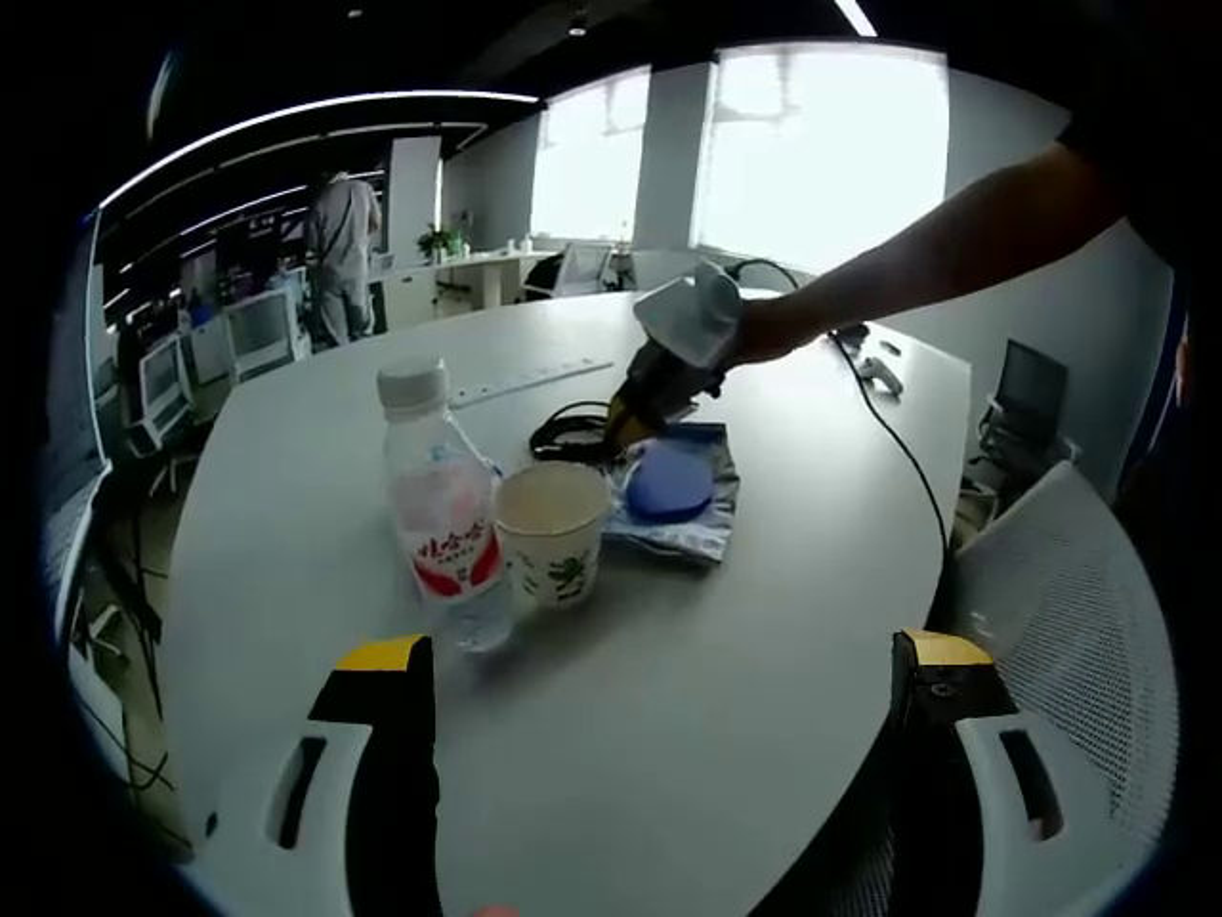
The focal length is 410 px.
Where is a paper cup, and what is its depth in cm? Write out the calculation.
Position in the image: (554, 505)
Endpoints: (552, 463), (552, 606)
Size in the image = 606 - 463 = 143 px
True size ≈ 9.4 cm
Distance from the camera = focal length · true size / size in the image = 410 · 9.4 / 143 = 27.0 cm
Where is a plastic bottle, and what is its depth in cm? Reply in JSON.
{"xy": [440, 482], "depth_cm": 15.9}
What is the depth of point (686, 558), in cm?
31.0
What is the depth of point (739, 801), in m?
0.156
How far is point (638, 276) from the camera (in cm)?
155.5
